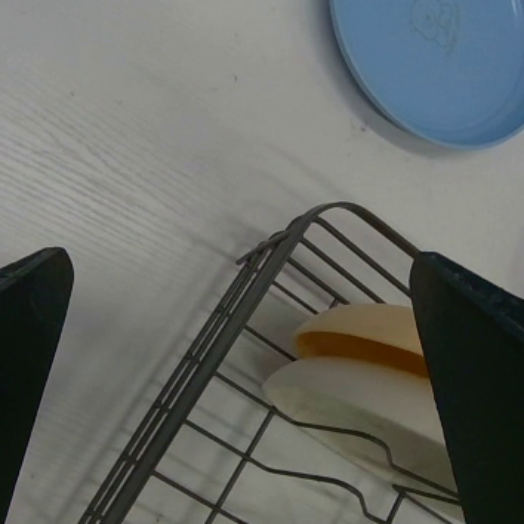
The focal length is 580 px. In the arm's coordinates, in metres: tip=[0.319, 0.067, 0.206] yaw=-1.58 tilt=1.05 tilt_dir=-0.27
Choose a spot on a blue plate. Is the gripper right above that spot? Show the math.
Blue plate: at (443, 0)
Going straight down, the gripper lands at: (113, 259)
Error right in the picture ~ 0.228 m
Error up in the picture ~ 0.189 m
Picture right, in the arm's axes = (cos(yaw), sin(yaw)) = (cos(-1.58), sin(-1.58)) = (-0.009, -1.000)
Picture up, in the arm's axes = (-sin(yaw), cos(yaw)) = (1.000, -0.009)
Move = error right * picture right + error up * picture up = 0.228 * (-0.009, -1.000) + 0.189 * (1.000, -0.009) = (0.187, -0.230) m
Goal = tip + move = (0.319, 0.067) + (0.187, -0.230) = (0.506, -0.163) m
Length of the move = sqrt(0.187**2 + (-0.230)**2) = 0.296 m
Lined up (within 0.02 m)? 0.296 >= 0.02, so no
